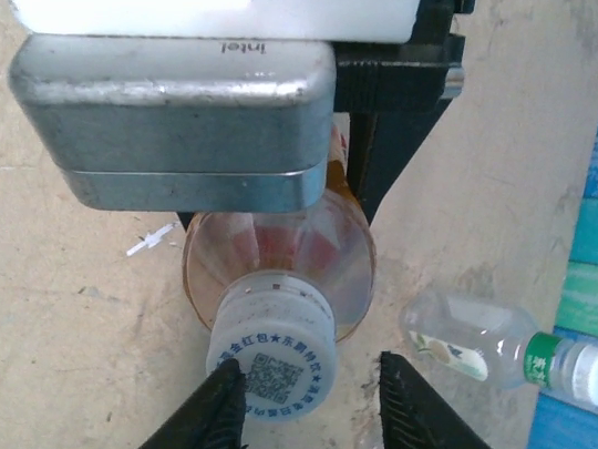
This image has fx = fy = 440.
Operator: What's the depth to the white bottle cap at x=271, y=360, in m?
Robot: 0.096 metres
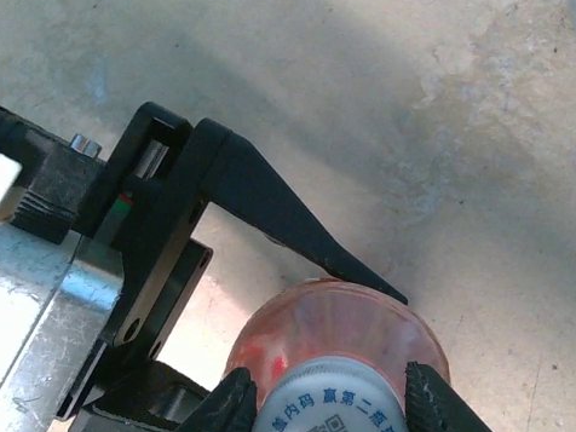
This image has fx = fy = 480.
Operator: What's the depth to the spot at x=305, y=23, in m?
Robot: 0.304 metres
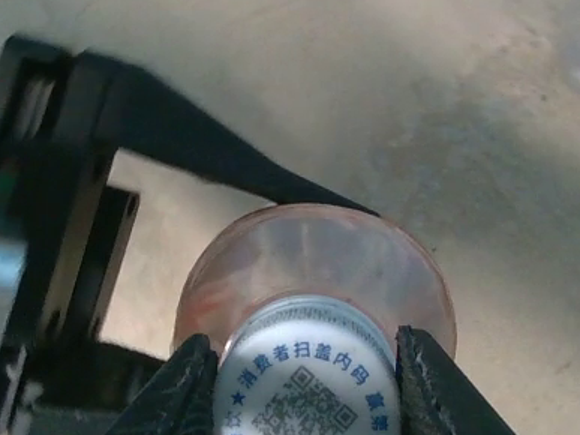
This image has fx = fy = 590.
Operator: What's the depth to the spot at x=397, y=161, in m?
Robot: 0.330 metres
